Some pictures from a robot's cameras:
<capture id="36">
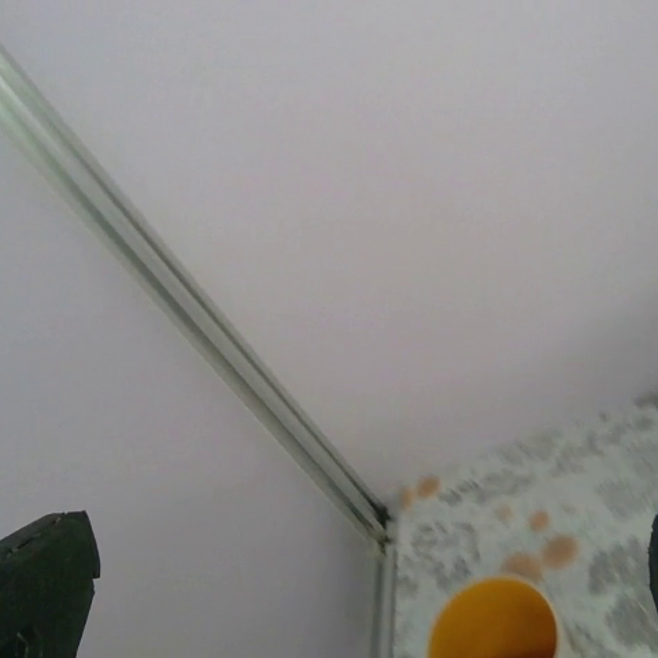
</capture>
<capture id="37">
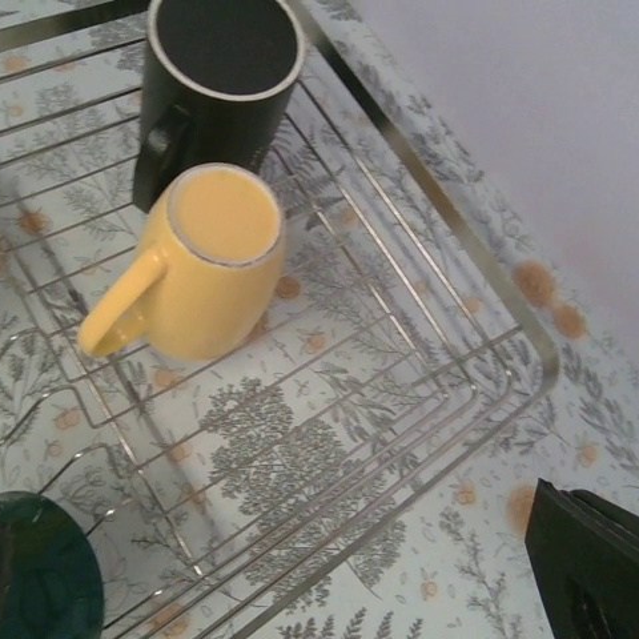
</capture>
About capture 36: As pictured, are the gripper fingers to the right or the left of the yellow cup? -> left
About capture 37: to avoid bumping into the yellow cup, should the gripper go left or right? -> right
